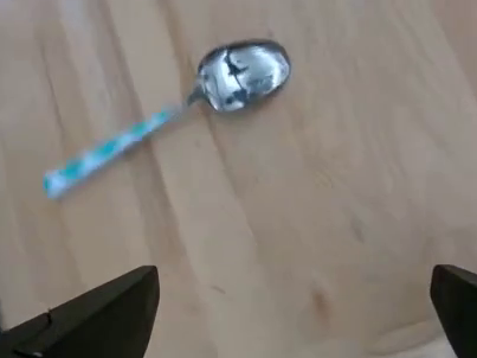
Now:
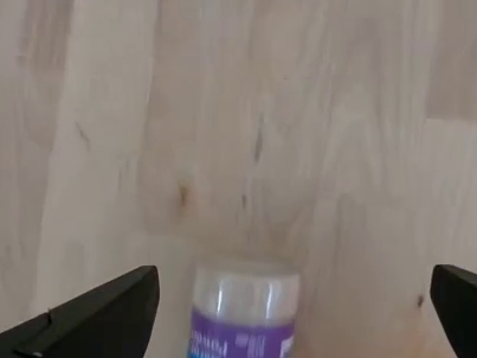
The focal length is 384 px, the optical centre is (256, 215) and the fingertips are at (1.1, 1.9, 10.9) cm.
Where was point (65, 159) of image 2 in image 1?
[217, 316]
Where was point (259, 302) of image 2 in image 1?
out of view
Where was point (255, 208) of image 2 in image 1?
[384, 279]
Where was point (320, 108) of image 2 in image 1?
[392, 174]
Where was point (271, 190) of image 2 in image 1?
[391, 255]
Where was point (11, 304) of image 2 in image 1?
out of view
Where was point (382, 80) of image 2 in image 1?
[428, 118]
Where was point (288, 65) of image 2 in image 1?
[344, 156]
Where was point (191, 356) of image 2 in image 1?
out of view
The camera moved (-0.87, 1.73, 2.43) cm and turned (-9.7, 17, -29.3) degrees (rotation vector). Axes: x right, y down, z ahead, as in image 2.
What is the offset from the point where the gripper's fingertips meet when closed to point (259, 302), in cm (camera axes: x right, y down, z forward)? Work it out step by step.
In image 1: out of view, so can't triangulate
Estimated depth: about 15.7 cm
Right of the camera = (x - centre x) * depth / focal length = (259 - 256) * 15.7 / 384 = 0.1 cm
Down from the camera = (y - centre y) * depth / focal length = (302 - 215) * 15.7 / 384 = 3.6 cm
Offset = (right, down, depth) - fingertips = (0.1, 3.6, 15.7) - (1.1, 1.9, 10.9) = (-1.0, 1.7, 4.8) cm
Would the fingertips close on that exact spot? no
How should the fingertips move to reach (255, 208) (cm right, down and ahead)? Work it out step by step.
In image 1: (384, 279)
Lens distortion: small
Without the rotation = (384, 279) rotated by (9.7, -17, 29.3) degrees = (240, 238)
Shift in y = 238 - 208 = 30 px
Pixels from centre = 238 - 215 = 23 px
Depth = (focal length * move down - pixels from centre * move ahead) / shift = (384 * 1.73 - 23 * 2.43) / 30 = (664.32 - 55.89) / 30 = 608.43 / 30 = 20.3 cm
Right of the camera = (x - centre x) * depth / focal length = (255 - 256) * 20.3 / 384 = -0.1 cm
Down from the camera = (y - centre y) * depth / focal length = (208 - 215) * 20.3 / 384 = -0.4 cm
Offset = (right, down, depth) - fingertips = (-0.1, -0.4, 20.3) - (1.1, 1.9, 10.9) = (-1.2, -2.3, 9.4) cm
Would the fingertips close on that exact spot? no
